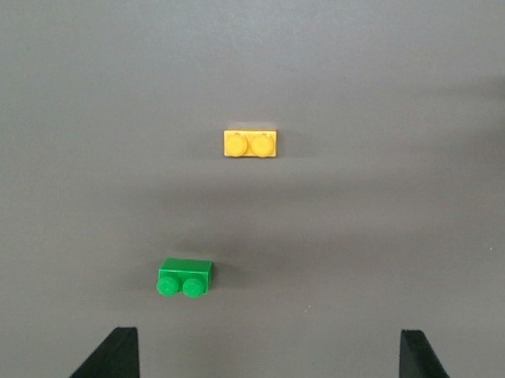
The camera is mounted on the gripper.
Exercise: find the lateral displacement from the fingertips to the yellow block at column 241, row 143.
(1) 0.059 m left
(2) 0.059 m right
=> 1
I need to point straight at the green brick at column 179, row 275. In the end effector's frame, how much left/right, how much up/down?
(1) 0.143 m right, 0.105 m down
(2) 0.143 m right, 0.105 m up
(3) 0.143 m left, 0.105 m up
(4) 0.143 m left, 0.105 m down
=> 4
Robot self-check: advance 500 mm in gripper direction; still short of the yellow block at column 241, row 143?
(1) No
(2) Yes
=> 1
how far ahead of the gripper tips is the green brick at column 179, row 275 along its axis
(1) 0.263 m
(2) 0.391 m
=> 2
